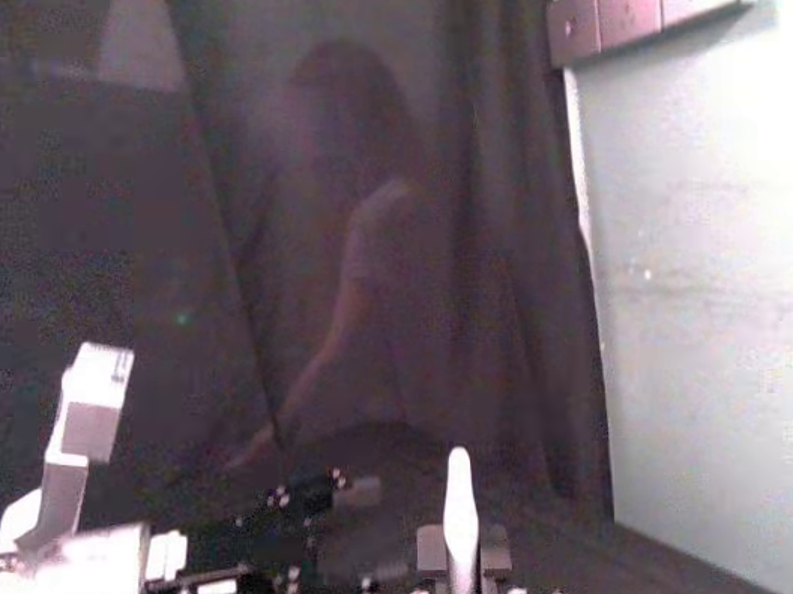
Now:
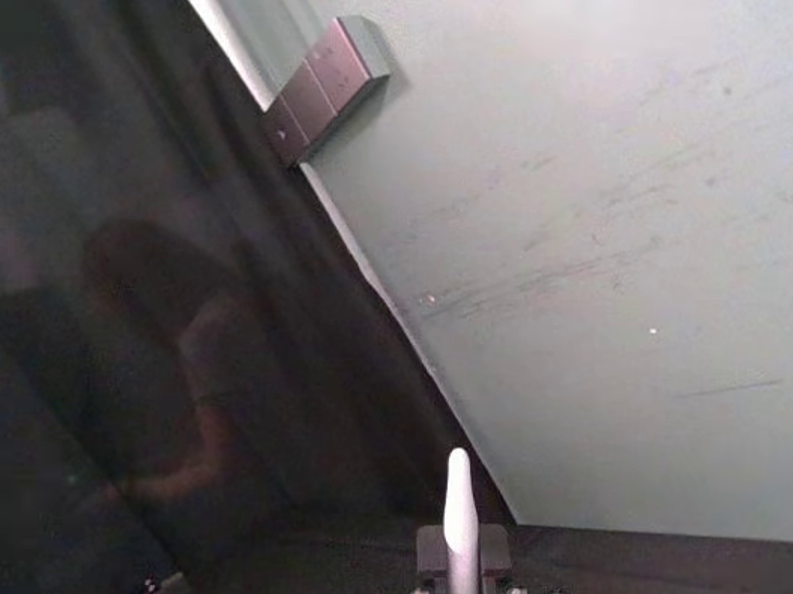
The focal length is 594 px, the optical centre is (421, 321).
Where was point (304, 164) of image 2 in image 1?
[568, 73]
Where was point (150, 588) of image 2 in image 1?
[340, 483]
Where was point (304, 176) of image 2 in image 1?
[563, 86]
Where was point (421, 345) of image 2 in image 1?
[601, 316]
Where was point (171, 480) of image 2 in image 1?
[301, 347]
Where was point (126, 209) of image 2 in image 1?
[371, 42]
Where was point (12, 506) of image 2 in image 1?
[150, 307]
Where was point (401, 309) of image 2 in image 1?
[599, 271]
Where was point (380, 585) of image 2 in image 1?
[564, 578]
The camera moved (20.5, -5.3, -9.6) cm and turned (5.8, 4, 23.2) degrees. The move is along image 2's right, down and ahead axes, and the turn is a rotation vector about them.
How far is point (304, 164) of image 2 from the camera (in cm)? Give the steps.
Same point in image 1: (568, 73)
Lens distortion: small
Corrected for the turn = (568, 73) rotated by (-5.8, -4, -23.2) degrees = (429, 114)
Shift in x = 429 − 304 = 125 px
Pixels from centre = 429 − 421 = 8 px
Depth = (focal length × move right − pixels from centre × move ahead) / shift = (594 × 20.5 − 8 × (-9.6)) / 125 = (12177 − (-76.8)) / 125 = 12253.8 / 125 = 98.0 cm
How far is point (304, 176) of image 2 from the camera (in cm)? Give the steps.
Same point in image 1: (563, 86)
Lens distortion: small
Corrected for the turn = (563, 86) rotated by (-5.8, -4, -23.2) degrees = (429, 127)
Shift in x = 429 − 304 = 125 px
Pixels from centre = 429 − 421 = 8 px
Depth = (focal length × move right − pixels from centre × move ahead) / shift = (594 × 20.5 − 8 × (-9.6)) / 125 = (12177 − (-76.8)) / 125 = 12253.8 / 125 = 98.0 cm
